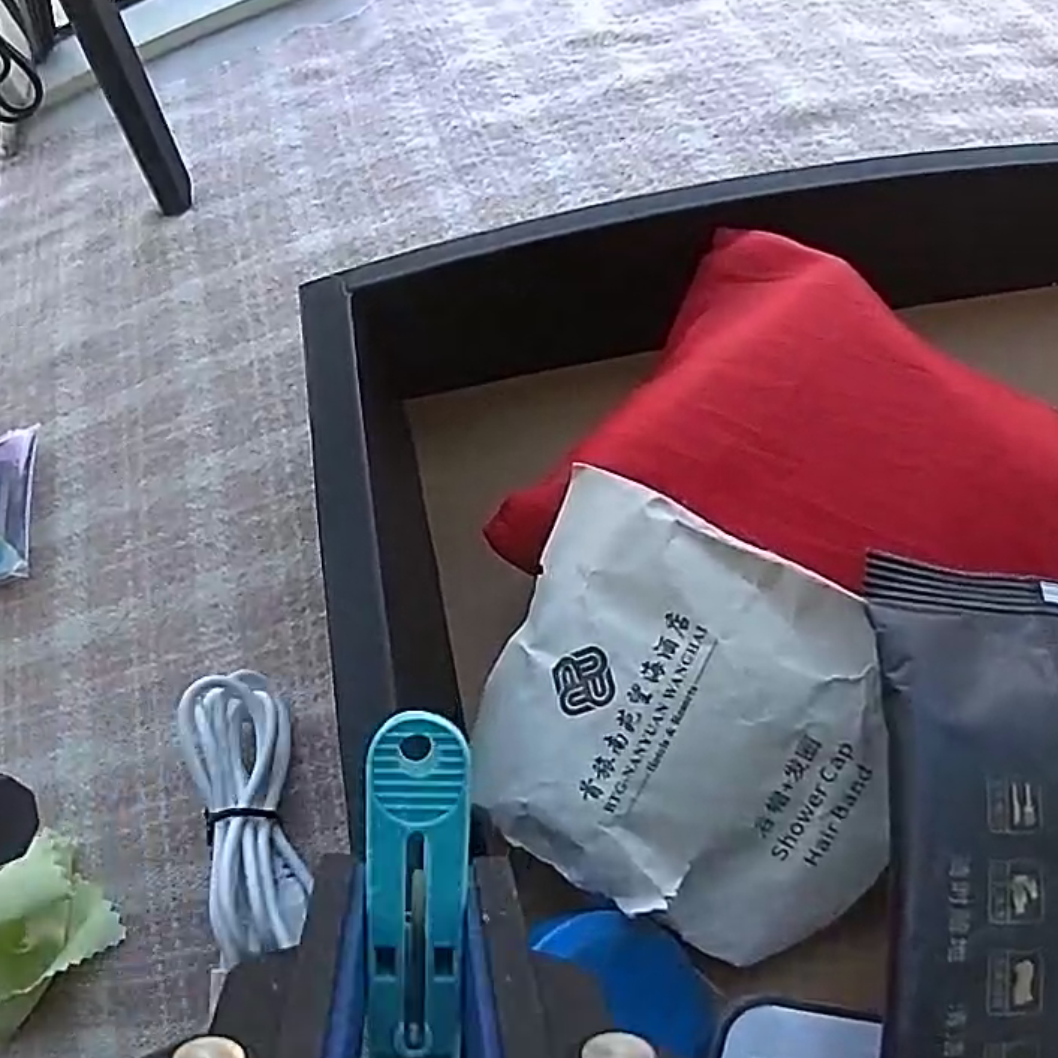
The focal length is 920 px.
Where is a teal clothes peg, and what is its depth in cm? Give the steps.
Pixel: (413, 843)
Opposite edges: (364, 911), (466, 911)
Span in pixels = 466 - 364 = 102 px
Actual span ≈ 1.2 cm
Depth = focal length * actual span / span in pixels = 920 * 1.2 / 102 = 10.8 cm
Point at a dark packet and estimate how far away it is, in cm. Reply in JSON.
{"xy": [1054, 843], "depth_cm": 12.3}
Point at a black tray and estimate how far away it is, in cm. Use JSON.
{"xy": [335, 484], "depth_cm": 19.1}
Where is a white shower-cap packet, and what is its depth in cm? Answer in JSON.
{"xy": [678, 754], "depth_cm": 16.4}
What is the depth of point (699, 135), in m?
0.266
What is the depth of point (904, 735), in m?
0.139
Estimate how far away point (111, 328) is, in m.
0.301
